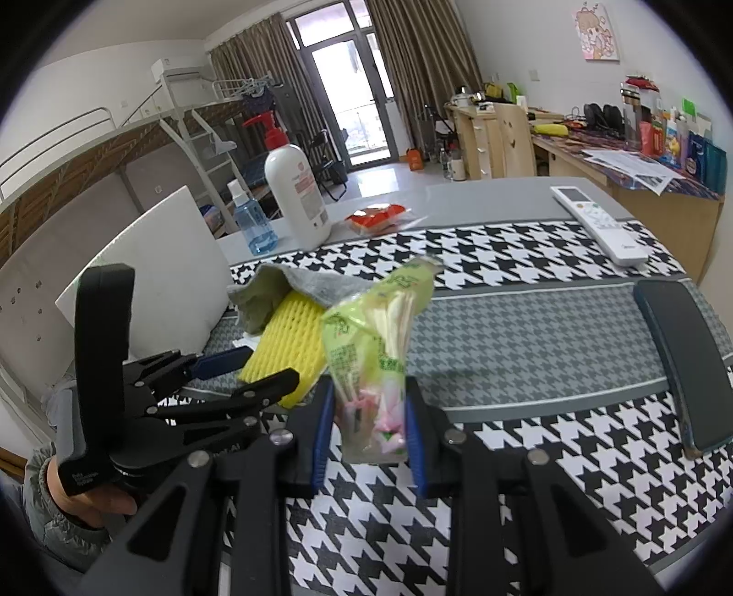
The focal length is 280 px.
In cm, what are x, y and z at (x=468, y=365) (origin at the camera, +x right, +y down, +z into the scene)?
(7.1, 3.7, 18.3)

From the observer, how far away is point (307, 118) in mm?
3051

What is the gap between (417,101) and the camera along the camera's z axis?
273.9 cm

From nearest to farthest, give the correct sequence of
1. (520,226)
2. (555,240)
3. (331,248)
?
(555,240)
(520,226)
(331,248)

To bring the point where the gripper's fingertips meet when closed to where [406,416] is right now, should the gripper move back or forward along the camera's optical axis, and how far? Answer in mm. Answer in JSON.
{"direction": "back", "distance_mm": 28}

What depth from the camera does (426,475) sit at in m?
0.066

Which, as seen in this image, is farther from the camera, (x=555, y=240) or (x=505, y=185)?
(x=505, y=185)

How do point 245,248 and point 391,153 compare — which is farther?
point 391,153

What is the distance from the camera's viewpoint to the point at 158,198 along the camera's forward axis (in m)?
2.131

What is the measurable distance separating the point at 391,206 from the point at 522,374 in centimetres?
26.5

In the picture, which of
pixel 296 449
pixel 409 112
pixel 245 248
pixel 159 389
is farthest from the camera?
pixel 409 112

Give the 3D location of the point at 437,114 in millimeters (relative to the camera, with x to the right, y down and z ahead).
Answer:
(770, -2152, 2454)

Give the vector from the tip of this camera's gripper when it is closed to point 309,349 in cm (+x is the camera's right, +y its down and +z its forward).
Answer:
(-4.6, -0.7, 8.6)

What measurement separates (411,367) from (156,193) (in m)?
3.168

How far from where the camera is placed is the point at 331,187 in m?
3.310

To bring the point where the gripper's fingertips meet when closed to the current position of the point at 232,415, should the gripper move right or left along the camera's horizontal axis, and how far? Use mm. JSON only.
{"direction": "left", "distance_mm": 77}

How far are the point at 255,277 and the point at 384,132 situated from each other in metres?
3.867

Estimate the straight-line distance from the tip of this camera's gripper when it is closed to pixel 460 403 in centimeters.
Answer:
7.2

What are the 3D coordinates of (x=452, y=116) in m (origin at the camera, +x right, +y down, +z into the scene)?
(0.949, -2.168, 2.461)

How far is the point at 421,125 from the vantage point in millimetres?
2827

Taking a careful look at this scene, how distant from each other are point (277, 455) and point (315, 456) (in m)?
0.011

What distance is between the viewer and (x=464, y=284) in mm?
244

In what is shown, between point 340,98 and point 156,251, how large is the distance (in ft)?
13.024

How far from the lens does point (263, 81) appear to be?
217.0 cm

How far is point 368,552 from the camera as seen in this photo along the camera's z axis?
11.0 cm

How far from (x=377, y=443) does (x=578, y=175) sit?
763mm

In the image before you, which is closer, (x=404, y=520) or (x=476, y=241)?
(x=404, y=520)
